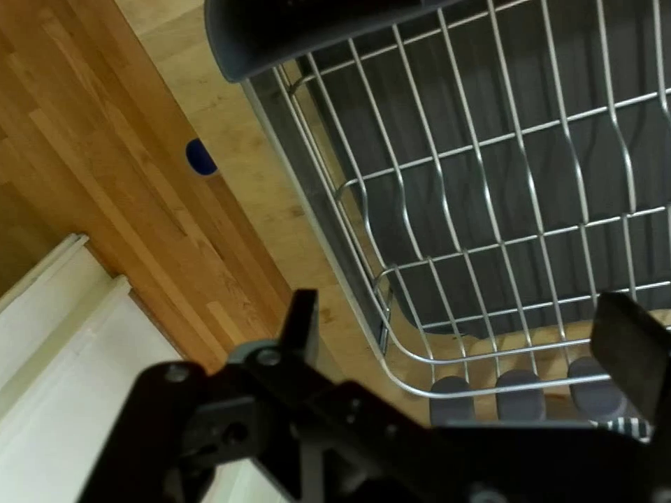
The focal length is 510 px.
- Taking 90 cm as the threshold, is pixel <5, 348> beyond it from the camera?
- Yes.
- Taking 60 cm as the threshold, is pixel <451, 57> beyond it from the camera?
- No.
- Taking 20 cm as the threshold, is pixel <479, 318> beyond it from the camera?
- Yes.
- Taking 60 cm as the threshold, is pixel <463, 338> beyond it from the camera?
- No.
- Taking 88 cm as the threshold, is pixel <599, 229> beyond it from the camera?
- No.
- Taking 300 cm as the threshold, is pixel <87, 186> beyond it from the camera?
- No.
